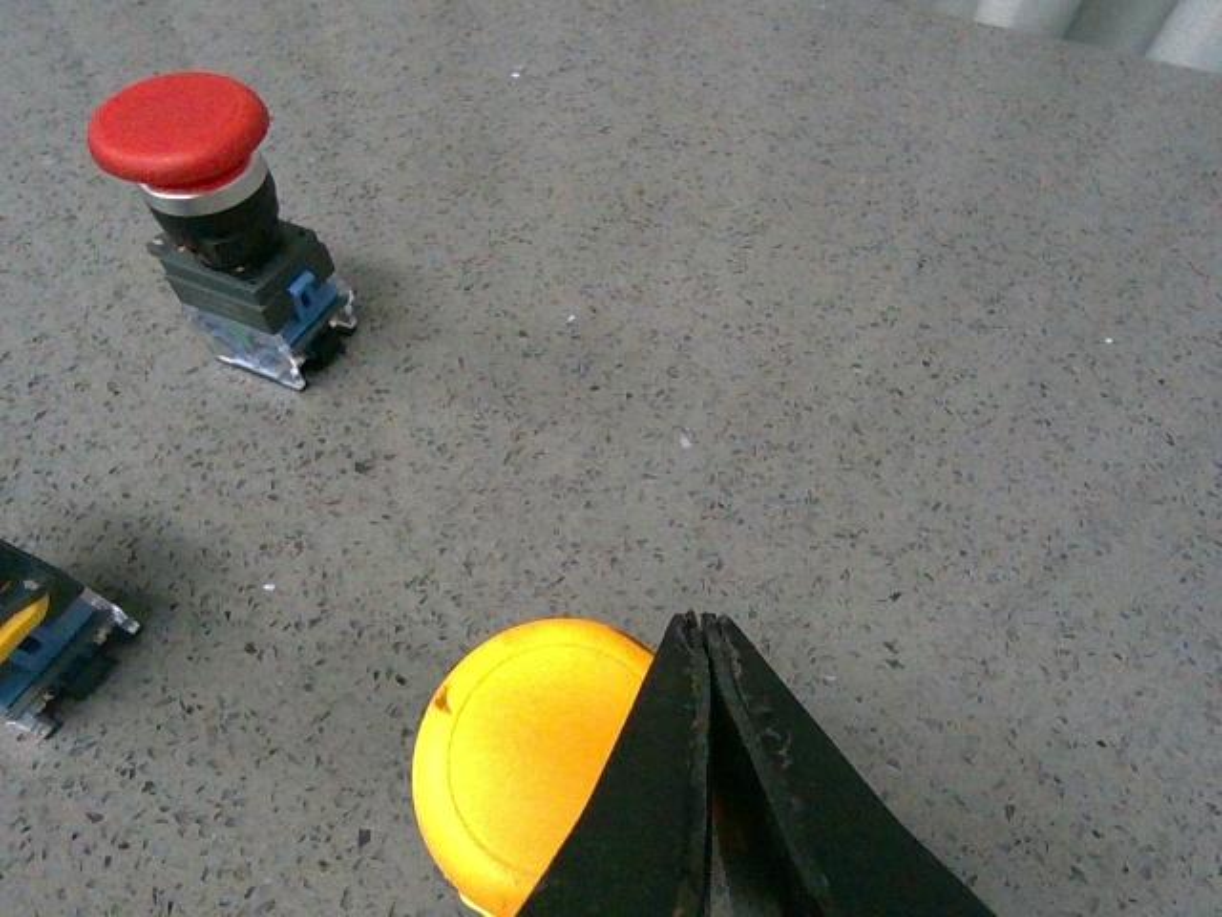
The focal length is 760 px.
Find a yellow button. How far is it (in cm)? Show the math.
Location: (520, 730)
Edge pixels: (447, 875), (575, 619)
Size in pixels = √((575 - 447)² + (875 - 619)²) = 286 px
True size ≈ 3.6 cm
Distance from the camera = focal length · true size / size in pixels = 760 · 3.6 / 286 = 9.6 cm
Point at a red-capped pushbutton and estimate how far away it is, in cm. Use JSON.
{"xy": [180, 132], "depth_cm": 16.8}
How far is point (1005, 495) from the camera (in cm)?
21.3
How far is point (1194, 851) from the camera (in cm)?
16.3
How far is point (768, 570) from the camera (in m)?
0.198
